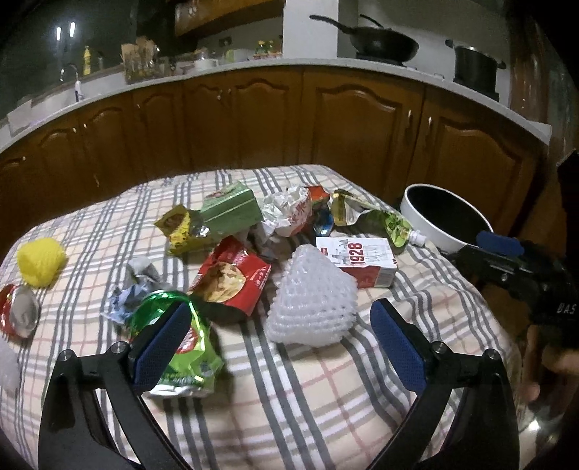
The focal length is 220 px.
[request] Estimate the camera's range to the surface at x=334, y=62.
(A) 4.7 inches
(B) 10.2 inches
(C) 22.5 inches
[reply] (C)
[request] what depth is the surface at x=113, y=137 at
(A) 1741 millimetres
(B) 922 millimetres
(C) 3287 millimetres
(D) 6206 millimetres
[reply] (B)
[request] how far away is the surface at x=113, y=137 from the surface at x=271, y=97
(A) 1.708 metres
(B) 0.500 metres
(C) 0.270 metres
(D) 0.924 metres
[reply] (D)
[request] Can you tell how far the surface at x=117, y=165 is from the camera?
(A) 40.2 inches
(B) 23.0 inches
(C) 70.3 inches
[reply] (A)
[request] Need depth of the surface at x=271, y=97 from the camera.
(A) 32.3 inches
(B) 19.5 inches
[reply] (A)
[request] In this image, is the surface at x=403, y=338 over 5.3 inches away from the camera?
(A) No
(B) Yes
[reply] (A)
